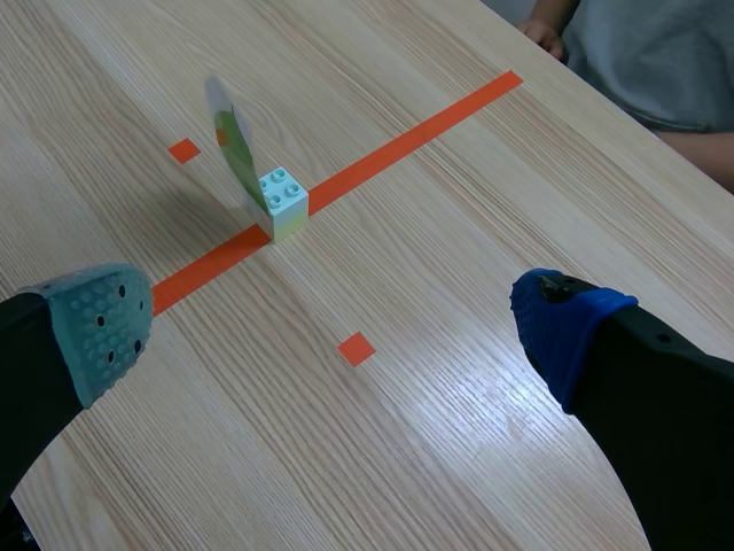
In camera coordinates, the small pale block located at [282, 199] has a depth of 32 cm.
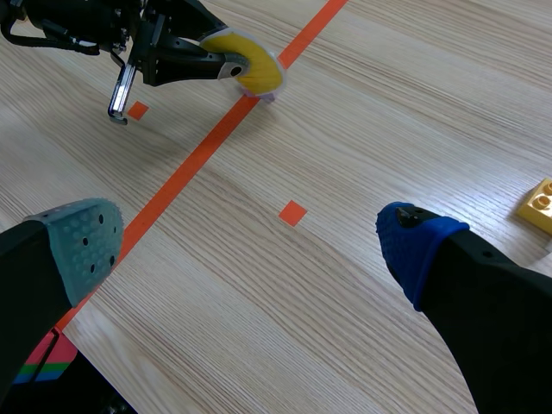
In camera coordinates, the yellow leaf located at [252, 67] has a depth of 30 cm.
